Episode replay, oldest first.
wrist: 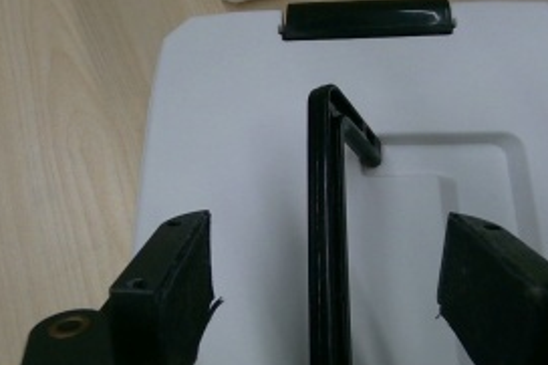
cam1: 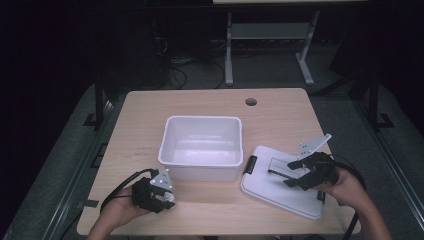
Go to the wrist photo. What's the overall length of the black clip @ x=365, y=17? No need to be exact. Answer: The length of the black clip @ x=365, y=17 is about 7 centimetres.
